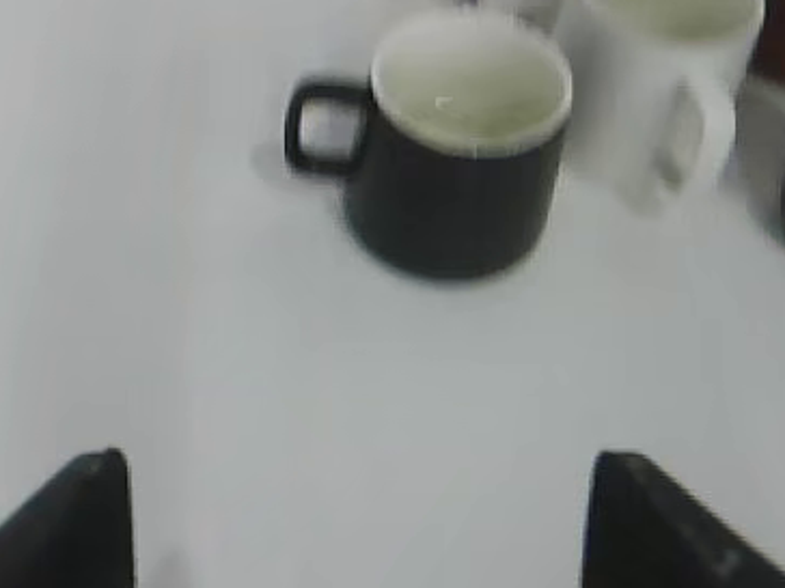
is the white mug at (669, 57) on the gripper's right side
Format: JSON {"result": true}
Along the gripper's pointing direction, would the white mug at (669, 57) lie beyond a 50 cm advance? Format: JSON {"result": false}
